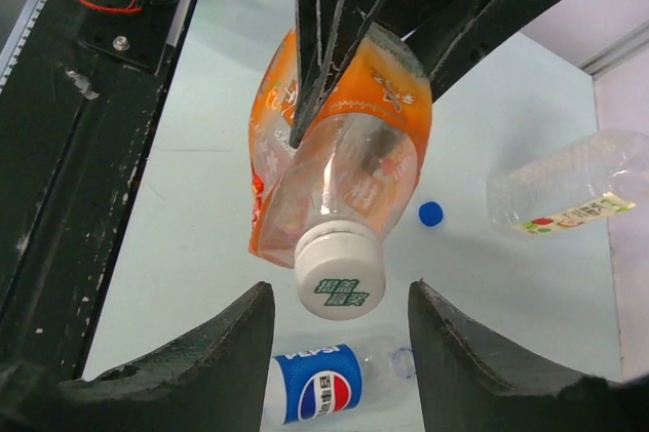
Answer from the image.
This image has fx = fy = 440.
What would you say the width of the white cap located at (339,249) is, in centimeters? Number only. 2.8
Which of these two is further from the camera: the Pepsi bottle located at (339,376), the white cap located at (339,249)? Pepsi bottle
